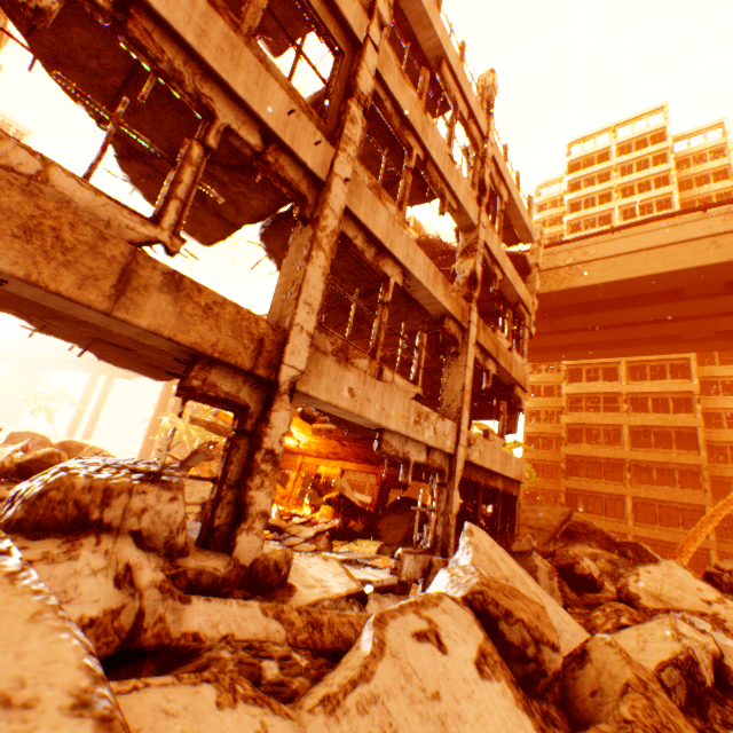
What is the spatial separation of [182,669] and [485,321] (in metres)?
13.8

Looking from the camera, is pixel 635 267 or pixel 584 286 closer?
pixel 635 267

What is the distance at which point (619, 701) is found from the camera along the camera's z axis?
3.33 m

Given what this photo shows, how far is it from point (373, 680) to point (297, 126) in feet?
19.9

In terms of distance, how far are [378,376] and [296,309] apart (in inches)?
84.3

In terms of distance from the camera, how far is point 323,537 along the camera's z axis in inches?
380

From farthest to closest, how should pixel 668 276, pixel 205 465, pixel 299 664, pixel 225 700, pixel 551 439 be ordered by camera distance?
pixel 551 439 → pixel 668 276 → pixel 205 465 → pixel 299 664 → pixel 225 700

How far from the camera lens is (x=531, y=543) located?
8555mm

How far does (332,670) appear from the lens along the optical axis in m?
2.93

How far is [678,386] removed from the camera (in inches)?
1223

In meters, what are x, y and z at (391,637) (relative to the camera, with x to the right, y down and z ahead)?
(0.21, 2.28, 3.08)

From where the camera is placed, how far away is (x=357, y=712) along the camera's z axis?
248 centimetres

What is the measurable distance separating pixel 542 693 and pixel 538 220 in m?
57.5

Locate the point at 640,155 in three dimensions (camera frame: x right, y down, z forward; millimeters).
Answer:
(29984, -23099, 40062)

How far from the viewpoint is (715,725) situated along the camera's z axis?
460 centimetres

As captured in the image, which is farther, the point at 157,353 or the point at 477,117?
the point at 477,117

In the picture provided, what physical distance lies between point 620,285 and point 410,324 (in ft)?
58.8

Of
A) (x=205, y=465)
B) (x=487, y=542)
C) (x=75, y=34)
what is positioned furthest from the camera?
(x=205, y=465)

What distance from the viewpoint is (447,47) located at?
901 centimetres

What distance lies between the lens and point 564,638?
495cm

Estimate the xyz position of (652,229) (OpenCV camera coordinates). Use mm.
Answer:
(15679, -7510, 20109)

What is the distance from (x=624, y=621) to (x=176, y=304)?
8037 millimetres

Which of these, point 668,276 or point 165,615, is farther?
point 668,276
